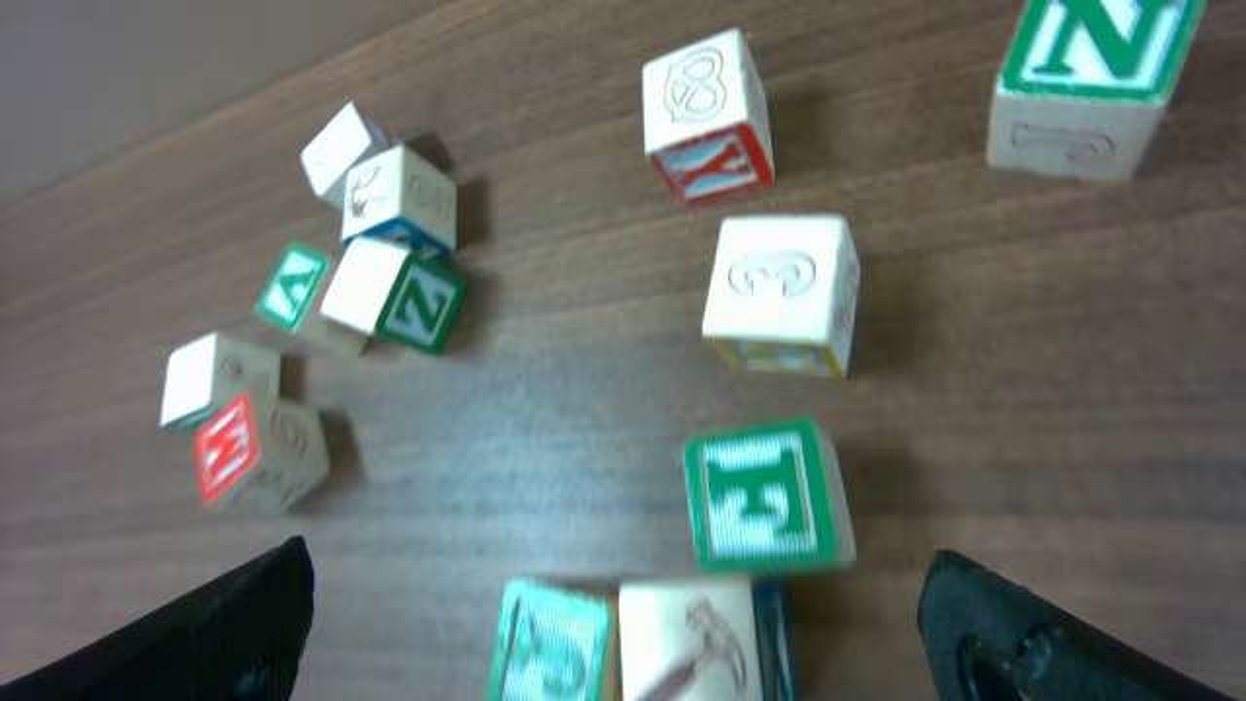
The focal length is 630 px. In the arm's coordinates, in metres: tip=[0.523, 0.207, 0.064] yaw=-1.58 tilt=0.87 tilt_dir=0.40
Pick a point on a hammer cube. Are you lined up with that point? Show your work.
Hammer cube: at (686, 639)
Going straight down, the gripper lands at: (705, 581)
Gap right in the picture ≈ -0.005 m
Gap up in the picture ≈ -0.012 m
Picture right, in the arm's axes = (cos(yaw), sin(yaw)) = (cos(-1.58), sin(-1.58)) = (-0.009, -1.000)
Picture up, in the arm's axes = (-sin(yaw), cos(yaw)) = (1.000, -0.009)
Move = gap right * picture right + gap up * picture up = -0.005 * (-0.009, -1.000) + (-0.012) * (1.000, -0.009) = (-0.012, 0.005) m
Target = tip + move = (0.523, 0.207) + (-0.012, 0.005) = (0.511, 0.212) m
Length of the move = sqrt((-0.012)^2 + 0.005^2) = 0.013 m
Lined up (within 0.02 m)? 0.013 < 0.02, so yes
